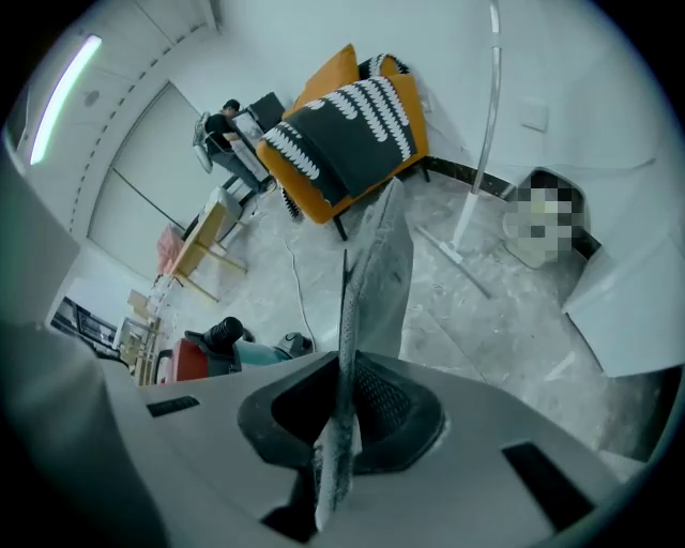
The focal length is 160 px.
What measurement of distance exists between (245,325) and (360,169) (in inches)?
38.89

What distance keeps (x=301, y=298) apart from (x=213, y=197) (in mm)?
2587

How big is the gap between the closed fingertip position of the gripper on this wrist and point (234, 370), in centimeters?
31.7

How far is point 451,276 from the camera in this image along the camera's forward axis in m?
0.487

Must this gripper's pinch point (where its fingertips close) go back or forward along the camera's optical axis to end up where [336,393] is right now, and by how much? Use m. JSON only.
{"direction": "back", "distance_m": 0.019}

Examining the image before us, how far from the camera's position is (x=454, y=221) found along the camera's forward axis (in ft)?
1.896

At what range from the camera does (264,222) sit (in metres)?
1.476

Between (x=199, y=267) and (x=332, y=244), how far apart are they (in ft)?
8.724

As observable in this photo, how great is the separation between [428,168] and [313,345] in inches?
43.72

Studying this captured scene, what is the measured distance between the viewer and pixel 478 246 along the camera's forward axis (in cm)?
48.1

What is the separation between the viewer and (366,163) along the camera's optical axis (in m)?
0.508

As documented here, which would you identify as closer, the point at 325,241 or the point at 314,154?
the point at 314,154

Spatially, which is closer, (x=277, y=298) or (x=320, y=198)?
(x=320, y=198)

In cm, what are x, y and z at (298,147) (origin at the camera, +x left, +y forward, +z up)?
(13.9, 41.9, 39.8)

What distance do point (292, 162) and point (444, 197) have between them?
0.679m

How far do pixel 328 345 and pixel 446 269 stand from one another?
0.506m

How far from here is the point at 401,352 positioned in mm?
450

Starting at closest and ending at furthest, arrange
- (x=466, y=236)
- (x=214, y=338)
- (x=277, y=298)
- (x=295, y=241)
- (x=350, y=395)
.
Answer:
(x=350, y=395) → (x=214, y=338) → (x=466, y=236) → (x=277, y=298) → (x=295, y=241)

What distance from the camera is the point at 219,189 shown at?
77.00 inches

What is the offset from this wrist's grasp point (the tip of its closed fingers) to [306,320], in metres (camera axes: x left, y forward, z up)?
(0.148, 0.564, -0.144)

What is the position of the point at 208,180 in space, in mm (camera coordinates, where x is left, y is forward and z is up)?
(2349, 2102, 1647)

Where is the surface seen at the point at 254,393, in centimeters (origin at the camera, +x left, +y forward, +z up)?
(3.5, 5.1, -4.7)

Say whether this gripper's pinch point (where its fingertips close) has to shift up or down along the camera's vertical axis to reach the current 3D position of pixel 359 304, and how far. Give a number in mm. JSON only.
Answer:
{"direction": "up", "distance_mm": 34}

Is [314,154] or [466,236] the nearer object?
[314,154]

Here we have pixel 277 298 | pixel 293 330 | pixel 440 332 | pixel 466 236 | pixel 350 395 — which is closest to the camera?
pixel 350 395

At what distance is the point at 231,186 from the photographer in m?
2.300

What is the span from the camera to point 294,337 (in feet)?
1.755
